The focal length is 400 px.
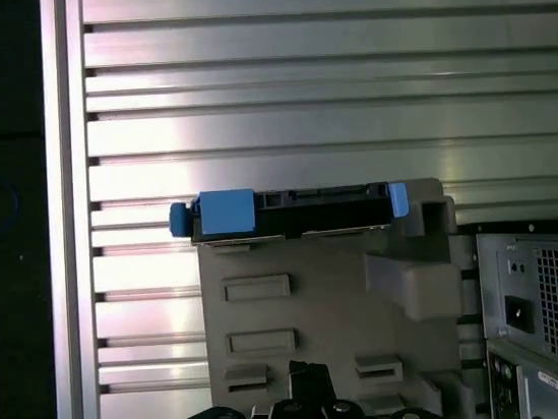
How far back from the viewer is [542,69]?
1.193 ft

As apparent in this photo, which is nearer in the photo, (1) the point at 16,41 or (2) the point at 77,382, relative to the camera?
(2) the point at 77,382

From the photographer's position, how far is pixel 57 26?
0.360 metres

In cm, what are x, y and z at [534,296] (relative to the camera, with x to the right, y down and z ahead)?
(19.1, 6.5, 29.3)

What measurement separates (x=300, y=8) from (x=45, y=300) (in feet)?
3.678

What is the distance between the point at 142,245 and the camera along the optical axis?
353 mm

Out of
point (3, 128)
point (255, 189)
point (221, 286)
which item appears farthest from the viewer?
point (3, 128)

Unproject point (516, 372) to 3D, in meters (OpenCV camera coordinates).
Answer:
(0.177, 0.121, 0.290)

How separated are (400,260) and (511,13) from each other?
27.7 centimetres

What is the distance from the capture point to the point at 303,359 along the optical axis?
339mm

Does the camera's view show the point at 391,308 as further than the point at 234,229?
Yes

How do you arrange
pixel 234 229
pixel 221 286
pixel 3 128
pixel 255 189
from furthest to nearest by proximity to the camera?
1. pixel 3 128
2. pixel 255 189
3. pixel 221 286
4. pixel 234 229

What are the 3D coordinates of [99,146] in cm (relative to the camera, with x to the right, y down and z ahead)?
(-15.8, -5.5, 35.6)

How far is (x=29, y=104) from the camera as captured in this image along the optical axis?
115.6cm

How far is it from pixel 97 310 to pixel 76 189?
4.20 inches

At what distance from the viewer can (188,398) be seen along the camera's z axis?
34.3 cm

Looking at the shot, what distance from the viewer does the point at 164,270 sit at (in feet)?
1.148

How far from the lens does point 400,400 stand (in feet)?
1.103

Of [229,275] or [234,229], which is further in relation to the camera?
[229,275]

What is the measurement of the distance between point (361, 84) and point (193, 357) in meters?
0.282

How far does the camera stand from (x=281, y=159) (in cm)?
35.6

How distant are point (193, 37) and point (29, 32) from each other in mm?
1093

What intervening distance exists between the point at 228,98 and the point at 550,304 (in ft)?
0.987
